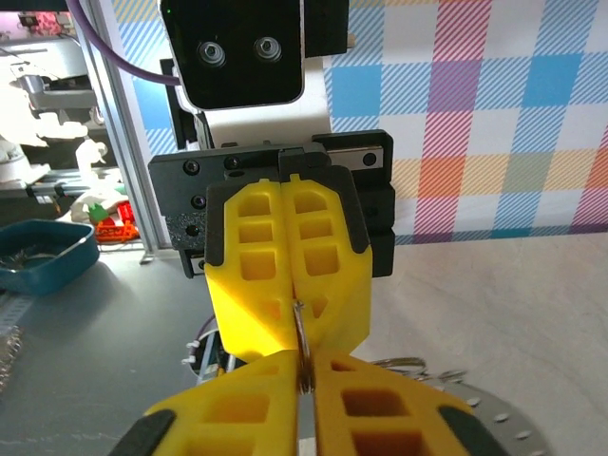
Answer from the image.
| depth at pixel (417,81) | 0.656 m |
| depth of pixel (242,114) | 0.166 m |
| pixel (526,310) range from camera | 0.579 m |
